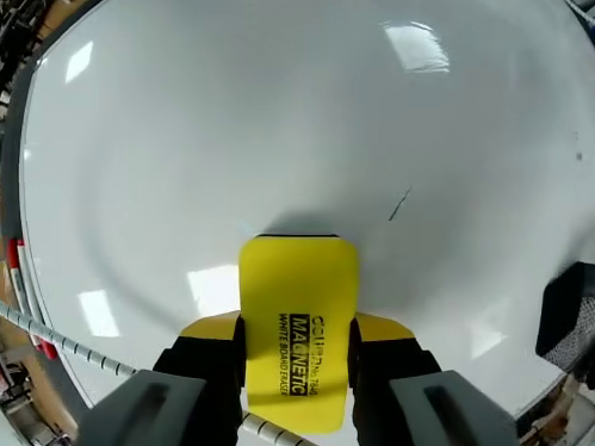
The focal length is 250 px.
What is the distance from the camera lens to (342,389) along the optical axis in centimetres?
9.1

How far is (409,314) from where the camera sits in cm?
12.8

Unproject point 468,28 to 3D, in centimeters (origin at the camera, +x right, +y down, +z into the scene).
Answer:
(13.5, -14.9, 11.6)

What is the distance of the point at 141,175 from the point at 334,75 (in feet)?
0.435

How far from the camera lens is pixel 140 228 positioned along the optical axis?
13.5cm

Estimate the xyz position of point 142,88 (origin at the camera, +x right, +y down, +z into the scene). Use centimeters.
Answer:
(-10.9, -9.2, 13.3)

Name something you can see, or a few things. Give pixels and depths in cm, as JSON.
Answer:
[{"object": "yellow eraser", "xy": [299, 327], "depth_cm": 9.3}]

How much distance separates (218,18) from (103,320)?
0.791 feet

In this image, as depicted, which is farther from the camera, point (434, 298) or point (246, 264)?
point (434, 298)

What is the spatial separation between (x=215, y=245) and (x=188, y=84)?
0.102m

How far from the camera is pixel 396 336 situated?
79 millimetres

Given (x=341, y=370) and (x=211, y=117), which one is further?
(x=211, y=117)

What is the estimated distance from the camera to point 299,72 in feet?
0.415

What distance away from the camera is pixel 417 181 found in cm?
12.5

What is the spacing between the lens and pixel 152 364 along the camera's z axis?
139 millimetres

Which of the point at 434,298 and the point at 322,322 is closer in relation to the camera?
the point at 322,322

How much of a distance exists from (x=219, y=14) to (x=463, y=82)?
0.176m

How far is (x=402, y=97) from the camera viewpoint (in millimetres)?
123
